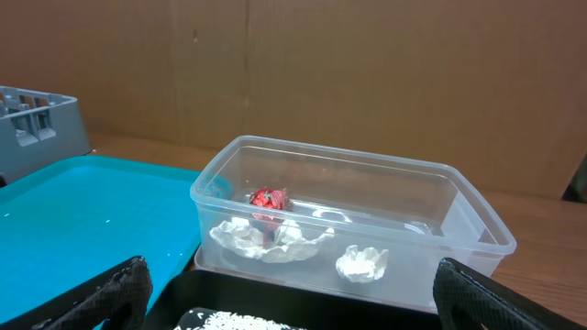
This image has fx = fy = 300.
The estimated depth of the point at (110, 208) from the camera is 417 millimetres.
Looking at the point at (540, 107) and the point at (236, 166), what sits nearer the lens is the point at (236, 166).
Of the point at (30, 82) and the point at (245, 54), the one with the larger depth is the point at (30, 82).
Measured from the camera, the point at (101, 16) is 572 millimetres away.
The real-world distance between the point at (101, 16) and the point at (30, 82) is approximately 250 millimetres.
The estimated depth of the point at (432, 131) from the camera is 575 millimetres.
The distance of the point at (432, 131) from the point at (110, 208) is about 566 millimetres.
